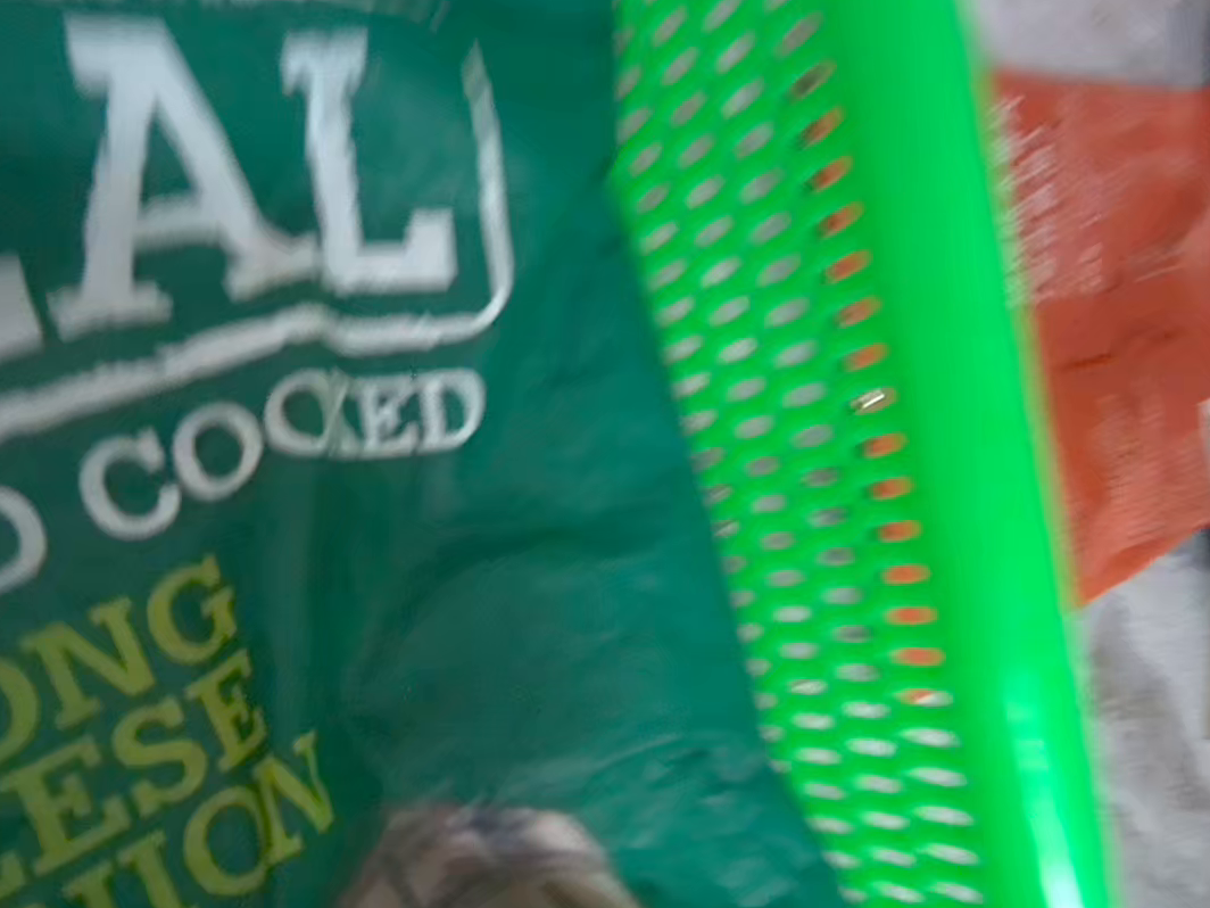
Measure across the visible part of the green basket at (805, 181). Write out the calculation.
Real span ≈ 5.5 cm
Edge pixels: (719, 541), (1047, 481)
Apparent span = sqrt((1047 - 719)^2 + (541 - 481)^2) = 333 px
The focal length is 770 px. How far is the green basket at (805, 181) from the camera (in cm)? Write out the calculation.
Distance from the camera = focal length * real span / apparent span = 770 * 5.5 / 333 = 12.7 cm
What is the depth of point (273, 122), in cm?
10.9
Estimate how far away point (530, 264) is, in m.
0.132
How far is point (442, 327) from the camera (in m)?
0.123
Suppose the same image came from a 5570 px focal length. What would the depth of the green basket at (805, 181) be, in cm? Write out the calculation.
Distance from the camera = focal length * real span / apparent span = 5570 * 5.5 / 333 = 92.0 cm
